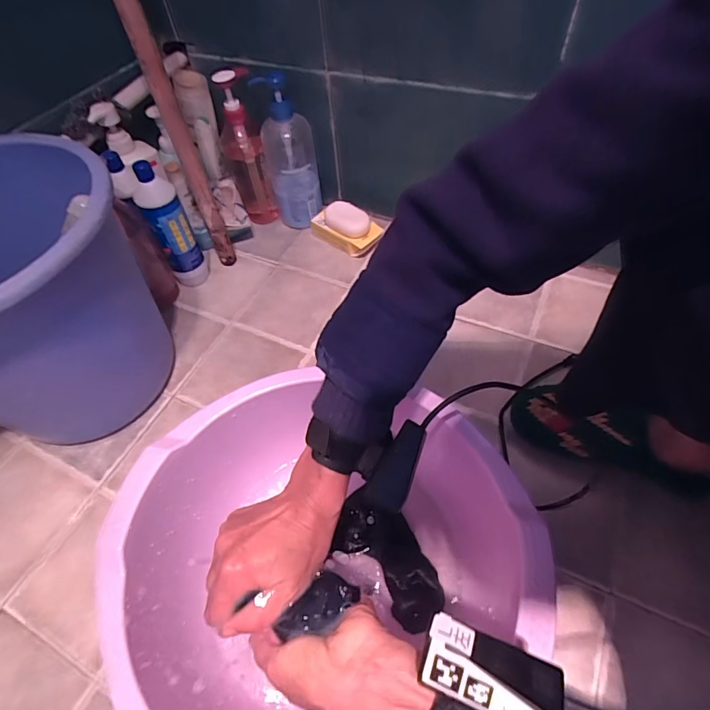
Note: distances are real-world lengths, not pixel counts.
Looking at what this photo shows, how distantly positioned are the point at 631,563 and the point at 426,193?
0.446 metres

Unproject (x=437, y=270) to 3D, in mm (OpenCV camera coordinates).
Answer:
(52, -54, 268)

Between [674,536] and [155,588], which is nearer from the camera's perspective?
[155,588]

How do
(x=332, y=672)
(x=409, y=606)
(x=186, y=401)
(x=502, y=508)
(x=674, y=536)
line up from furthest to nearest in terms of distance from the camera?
(x=186, y=401)
(x=674, y=536)
(x=409, y=606)
(x=502, y=508)
(x=332, y=672)

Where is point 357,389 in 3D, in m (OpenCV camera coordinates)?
(0.002, 0.025, 0.305)

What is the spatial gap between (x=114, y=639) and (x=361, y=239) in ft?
1.973

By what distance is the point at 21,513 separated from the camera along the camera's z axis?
51.8 centimetres

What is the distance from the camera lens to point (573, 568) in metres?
0.456

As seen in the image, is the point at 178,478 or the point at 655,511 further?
the point at 655,511

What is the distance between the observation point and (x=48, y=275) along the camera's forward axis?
0.365m

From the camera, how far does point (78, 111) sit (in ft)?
1.928

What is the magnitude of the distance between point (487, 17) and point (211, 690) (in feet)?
2.761

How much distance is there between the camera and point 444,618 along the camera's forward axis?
0.750 ft

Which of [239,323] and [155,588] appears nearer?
[155,588]

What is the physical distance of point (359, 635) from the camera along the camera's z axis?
272mm

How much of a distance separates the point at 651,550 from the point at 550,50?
72.4cm

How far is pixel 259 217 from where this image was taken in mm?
796

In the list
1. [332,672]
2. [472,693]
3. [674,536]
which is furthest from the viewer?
[674,536]

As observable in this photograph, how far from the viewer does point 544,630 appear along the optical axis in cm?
30.6

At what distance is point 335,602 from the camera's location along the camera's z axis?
303 millimetres

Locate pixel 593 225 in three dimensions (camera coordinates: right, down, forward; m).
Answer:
(0.119, -0.065, 0.212)

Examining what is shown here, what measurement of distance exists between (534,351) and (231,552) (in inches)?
19.16

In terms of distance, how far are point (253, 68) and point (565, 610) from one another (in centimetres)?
81.5
